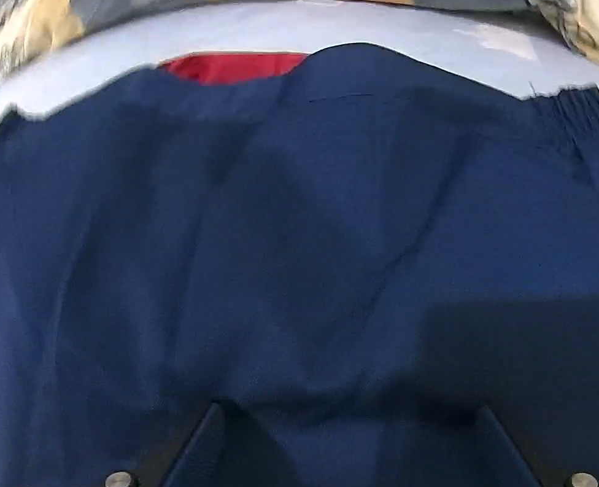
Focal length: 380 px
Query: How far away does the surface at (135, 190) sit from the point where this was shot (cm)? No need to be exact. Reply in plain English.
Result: Somewhere near 16cm.
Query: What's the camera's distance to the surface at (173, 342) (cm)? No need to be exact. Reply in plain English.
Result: 12cm from the camera.
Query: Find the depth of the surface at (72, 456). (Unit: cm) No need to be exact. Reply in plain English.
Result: I'd estimate 10cm.
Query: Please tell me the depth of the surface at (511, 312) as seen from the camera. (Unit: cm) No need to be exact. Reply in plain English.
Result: The surface at (511, 312) sits about 12cm away.
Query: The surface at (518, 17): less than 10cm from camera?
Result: no
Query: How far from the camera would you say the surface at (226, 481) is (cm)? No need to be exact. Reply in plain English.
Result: 10cm, roughly.
